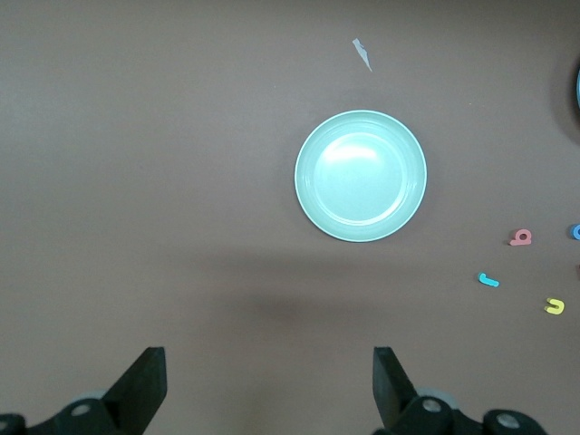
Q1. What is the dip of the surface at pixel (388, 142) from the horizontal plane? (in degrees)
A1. Approximately 12 deg.

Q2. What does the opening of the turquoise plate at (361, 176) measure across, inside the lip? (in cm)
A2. Approximately 19cm.

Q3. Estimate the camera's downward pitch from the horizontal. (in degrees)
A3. Approximately 84 deg.

